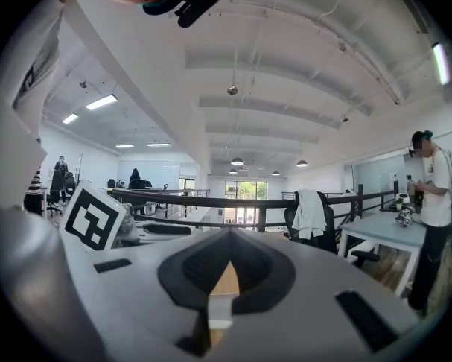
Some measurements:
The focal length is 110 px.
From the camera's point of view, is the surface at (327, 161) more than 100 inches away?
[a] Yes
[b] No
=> a
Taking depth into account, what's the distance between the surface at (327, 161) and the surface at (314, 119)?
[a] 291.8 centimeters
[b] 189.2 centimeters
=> b
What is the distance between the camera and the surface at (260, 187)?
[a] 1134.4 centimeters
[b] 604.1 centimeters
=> b
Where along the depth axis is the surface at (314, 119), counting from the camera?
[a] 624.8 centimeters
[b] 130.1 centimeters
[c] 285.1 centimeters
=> c
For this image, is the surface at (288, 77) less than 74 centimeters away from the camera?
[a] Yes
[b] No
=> b
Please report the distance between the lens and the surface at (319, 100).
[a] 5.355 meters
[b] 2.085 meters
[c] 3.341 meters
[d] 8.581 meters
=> b
